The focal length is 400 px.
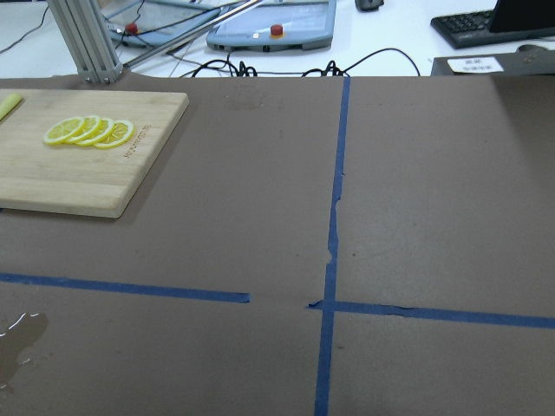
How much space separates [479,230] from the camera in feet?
1.303

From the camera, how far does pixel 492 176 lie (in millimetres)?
448

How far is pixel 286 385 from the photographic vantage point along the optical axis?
12.19 inches

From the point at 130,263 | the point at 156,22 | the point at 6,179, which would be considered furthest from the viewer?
the point at 156,22

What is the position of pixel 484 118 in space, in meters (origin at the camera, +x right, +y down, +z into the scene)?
(0.268, -0.115, 0.522)

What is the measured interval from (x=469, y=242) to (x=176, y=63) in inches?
30.47

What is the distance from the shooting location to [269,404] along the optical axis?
30.1 centimetres

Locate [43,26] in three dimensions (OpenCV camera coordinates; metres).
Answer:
(-0.688, -0.529, 1.169)

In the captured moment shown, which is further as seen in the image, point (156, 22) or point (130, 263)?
point (156, 22)

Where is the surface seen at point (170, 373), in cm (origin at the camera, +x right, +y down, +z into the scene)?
(-8.7, 13.5, 32.3)

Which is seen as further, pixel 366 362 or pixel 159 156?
pixel 159 156

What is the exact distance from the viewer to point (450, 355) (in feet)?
1.034

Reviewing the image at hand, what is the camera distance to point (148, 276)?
0.392 meters

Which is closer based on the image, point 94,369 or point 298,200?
point 94,369

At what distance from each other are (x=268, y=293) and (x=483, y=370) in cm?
18.3

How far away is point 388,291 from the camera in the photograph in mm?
359

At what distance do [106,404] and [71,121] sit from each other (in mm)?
391

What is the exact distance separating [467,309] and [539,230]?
126 mm

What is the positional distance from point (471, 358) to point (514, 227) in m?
0.154

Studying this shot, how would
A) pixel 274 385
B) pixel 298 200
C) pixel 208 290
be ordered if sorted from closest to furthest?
pixel 274 385 → pixel 208 290 → pixel 298 200

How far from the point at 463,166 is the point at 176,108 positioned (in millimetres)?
385

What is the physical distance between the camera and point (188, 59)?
0.934 metres

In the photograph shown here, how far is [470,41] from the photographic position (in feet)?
2.819
